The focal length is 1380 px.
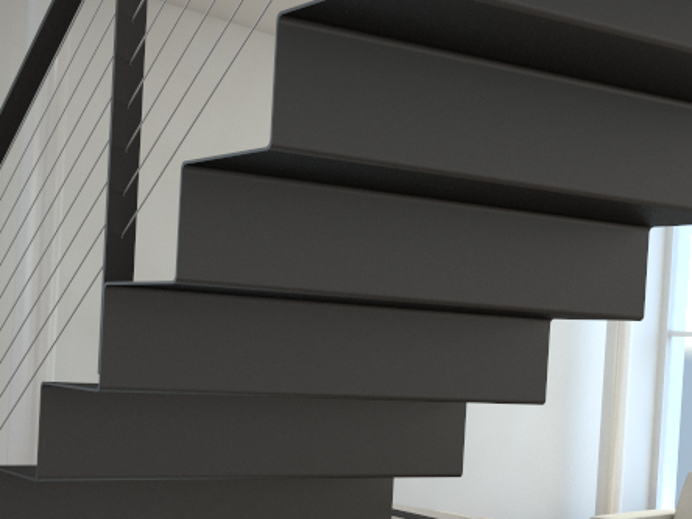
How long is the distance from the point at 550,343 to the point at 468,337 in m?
5.35

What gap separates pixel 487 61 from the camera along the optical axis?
6.37ft

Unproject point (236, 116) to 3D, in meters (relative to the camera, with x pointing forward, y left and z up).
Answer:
(5.92, 0.46, 0.60)

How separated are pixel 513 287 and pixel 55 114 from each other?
2.86 m

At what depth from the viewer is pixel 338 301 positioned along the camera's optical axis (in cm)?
232

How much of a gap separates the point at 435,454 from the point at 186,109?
10.4ft

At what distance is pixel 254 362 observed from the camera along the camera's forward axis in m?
2.30

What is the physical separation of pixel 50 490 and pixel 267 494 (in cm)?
48

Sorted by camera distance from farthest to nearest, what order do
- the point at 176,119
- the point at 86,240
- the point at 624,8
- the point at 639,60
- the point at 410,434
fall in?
the point at 176,119 > the point at 86,240 > the point at 410,434 > the point at 639,60 > the point at 624,8

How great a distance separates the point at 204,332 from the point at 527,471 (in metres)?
5.63

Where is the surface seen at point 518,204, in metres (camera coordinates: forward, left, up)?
(2.22, -0.28, 0.09)

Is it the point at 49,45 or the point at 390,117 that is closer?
the point at 390,117

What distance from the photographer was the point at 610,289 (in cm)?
240

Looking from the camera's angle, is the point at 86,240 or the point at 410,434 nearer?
the point at 410,434

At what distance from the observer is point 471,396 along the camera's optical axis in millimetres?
2545

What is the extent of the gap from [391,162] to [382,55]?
14cm

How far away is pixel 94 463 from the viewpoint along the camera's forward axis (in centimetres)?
239

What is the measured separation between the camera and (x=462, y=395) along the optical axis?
2534 mm

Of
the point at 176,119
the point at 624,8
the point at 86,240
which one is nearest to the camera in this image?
the point at 624,8

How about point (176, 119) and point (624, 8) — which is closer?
point (624, 8)

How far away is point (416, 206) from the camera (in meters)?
2.18

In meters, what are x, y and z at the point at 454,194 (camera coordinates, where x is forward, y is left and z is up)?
(2.12, -0.17, 0.10)

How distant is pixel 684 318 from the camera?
873 centimetres
